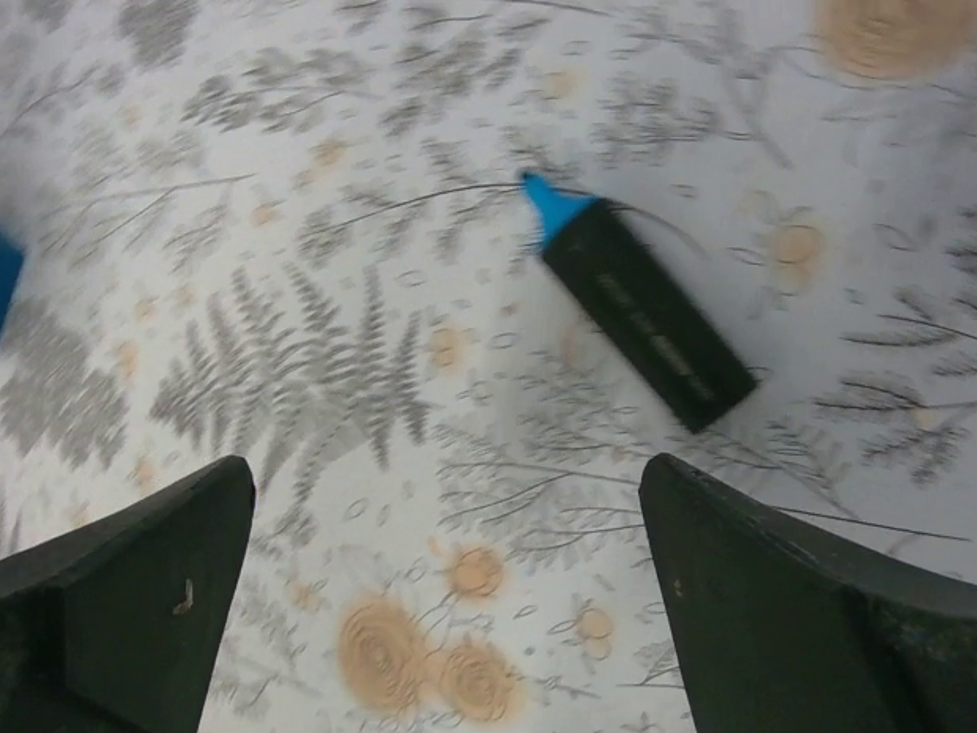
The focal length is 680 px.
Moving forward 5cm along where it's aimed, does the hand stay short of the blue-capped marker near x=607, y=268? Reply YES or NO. YES.
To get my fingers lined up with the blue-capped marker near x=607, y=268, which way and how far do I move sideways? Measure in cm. 4.8cm right.
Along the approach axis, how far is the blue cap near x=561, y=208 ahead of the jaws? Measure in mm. 96mm.
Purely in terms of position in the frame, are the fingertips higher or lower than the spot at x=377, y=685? Higher.
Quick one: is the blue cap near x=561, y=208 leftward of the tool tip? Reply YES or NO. NO.
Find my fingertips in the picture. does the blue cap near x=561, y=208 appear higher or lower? Higher.
